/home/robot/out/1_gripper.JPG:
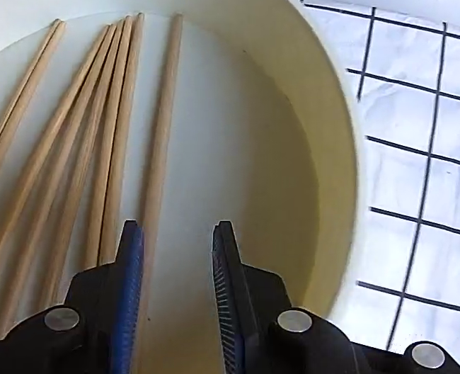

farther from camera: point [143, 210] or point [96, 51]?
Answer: Point [96, 51]
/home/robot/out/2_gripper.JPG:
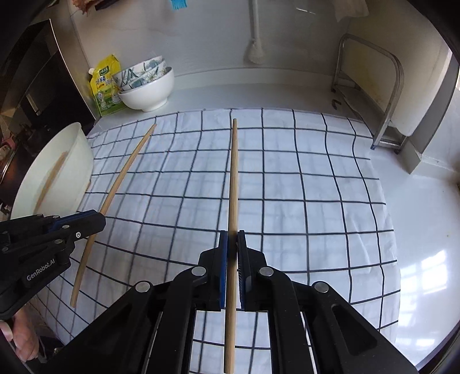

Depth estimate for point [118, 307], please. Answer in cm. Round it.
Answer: 5 centimetres
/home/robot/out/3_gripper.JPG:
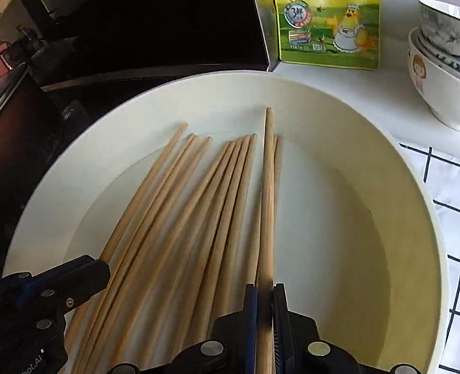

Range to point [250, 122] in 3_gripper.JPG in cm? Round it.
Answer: 22 centimetres
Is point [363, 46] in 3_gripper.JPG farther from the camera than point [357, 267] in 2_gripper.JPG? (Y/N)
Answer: Y
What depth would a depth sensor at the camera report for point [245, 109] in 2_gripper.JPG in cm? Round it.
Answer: 24 centimetres
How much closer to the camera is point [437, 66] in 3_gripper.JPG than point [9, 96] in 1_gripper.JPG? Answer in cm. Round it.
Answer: 8 centimetres
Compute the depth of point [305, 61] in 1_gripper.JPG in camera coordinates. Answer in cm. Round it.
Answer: 18 centimetres
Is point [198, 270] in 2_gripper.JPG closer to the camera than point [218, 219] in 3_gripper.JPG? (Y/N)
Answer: Y
